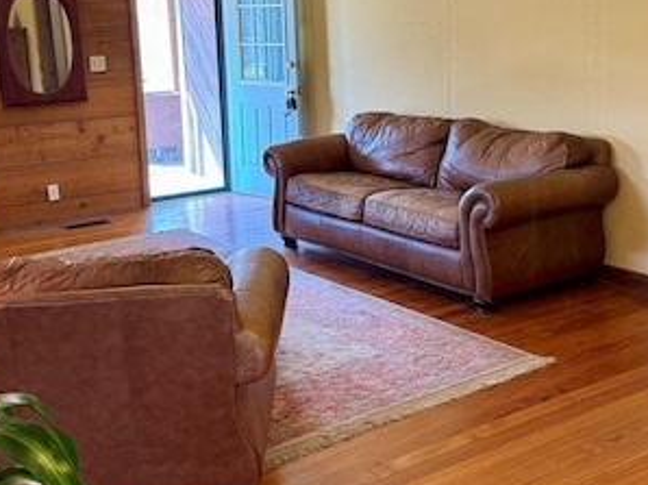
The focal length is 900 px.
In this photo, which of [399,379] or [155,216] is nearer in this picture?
[399,379]

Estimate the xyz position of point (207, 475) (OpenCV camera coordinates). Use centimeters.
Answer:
(-33, 66, 269)

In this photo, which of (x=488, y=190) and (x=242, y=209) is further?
(x=242, y=209)

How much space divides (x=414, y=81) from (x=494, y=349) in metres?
2.53

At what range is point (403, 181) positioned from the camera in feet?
18.2

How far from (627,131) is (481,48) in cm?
116

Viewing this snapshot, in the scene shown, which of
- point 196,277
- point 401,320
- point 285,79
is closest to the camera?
point 196,277

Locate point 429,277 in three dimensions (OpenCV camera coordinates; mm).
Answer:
(557, 177, 4778)

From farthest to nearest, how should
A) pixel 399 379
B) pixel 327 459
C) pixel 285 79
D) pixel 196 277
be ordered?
pixel 285 79, pixel 399 379, pixel 327 459, pixel 196 277

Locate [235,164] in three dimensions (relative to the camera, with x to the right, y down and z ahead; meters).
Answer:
(-0.74, -0.67, 7.61)

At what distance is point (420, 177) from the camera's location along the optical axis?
5.45 metres

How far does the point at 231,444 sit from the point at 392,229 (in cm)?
243

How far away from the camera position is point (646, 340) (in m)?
4.06

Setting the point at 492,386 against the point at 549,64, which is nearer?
the point at 492,386

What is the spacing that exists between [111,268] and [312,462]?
1.02 metres

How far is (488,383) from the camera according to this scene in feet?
12.0

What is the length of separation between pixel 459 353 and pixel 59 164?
3.81m

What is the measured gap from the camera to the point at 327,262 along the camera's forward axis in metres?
5.57

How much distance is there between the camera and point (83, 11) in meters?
6.51

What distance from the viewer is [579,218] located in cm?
466

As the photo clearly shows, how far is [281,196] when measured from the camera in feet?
19.1

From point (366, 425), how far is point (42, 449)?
247 centimetres

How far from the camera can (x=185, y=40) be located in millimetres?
8665
